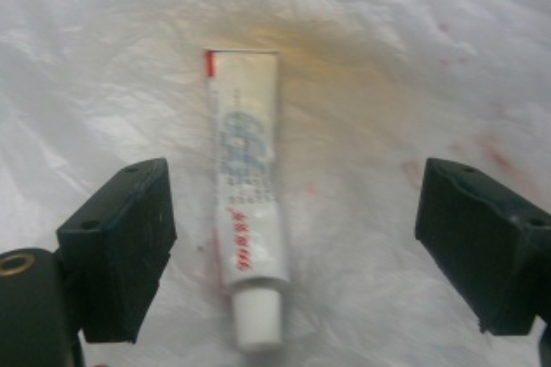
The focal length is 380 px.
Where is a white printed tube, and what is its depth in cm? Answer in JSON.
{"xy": [242, 70], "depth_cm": 16.6}
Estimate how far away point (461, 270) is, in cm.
9.1
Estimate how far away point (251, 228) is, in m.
0.122
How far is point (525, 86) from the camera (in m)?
0.194
